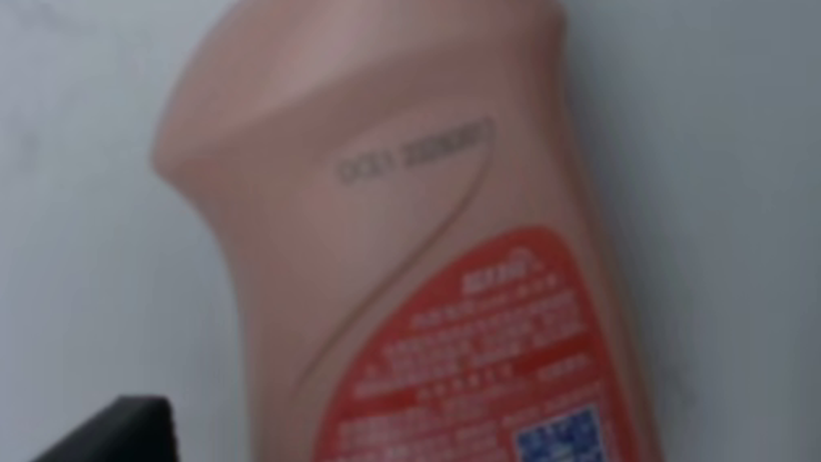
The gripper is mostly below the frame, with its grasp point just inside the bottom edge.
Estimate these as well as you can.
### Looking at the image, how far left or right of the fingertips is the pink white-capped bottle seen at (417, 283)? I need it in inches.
0.5 in left to line up with the pink white-capped bottle seen at (417, 283).

